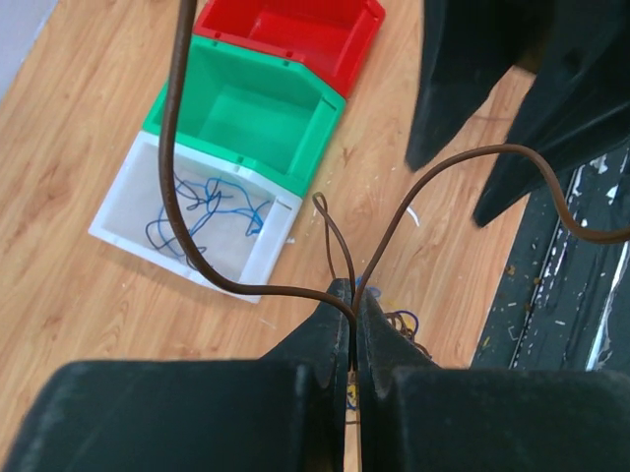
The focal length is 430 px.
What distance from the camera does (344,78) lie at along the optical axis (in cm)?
46.7

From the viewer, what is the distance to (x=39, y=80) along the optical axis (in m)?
0.63

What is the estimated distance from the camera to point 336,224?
0.47 m

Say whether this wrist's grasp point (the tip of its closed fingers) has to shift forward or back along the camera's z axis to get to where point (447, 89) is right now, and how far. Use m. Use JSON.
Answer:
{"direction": "forward", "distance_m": 0.054}

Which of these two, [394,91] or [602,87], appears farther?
[394,91]

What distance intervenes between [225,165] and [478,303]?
28.9cm

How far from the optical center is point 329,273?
0.46 meters

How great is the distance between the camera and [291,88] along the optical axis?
1.561ft

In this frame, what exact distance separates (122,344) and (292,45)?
0.41 meters

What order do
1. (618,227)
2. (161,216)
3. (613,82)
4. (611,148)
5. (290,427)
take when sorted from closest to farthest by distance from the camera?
(290,427) → (613,82) → (611,148) → (618,227) → (161,216)

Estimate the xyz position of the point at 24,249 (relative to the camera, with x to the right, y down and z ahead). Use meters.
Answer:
(-0.365, 0.017, 0.567)

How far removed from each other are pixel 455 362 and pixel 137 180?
15.09 inches

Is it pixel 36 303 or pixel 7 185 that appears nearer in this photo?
pixel 36 303

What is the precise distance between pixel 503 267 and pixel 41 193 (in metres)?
0.57

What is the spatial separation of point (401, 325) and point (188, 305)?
240mm

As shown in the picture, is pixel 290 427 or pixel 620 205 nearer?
pixel 290 427

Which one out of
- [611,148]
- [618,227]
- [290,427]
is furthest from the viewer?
[618,227]

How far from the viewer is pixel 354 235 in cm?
46.5

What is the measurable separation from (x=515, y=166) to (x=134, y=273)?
0.46 metres

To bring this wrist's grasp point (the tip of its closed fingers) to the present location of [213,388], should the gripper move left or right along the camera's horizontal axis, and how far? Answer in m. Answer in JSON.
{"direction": "left", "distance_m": 0.022}

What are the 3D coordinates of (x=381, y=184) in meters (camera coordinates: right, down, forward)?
(0.075, -0.057, 0.470)

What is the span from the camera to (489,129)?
0.45 m

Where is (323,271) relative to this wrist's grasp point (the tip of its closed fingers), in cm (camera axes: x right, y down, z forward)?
(-0.3, 1.9, 31.6)

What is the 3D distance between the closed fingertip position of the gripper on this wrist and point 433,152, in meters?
0.11

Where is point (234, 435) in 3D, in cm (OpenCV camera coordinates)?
(-0.6, 1.5, 3.2)

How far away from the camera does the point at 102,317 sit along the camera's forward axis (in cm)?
51.8

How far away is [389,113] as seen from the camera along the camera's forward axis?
0.49 m
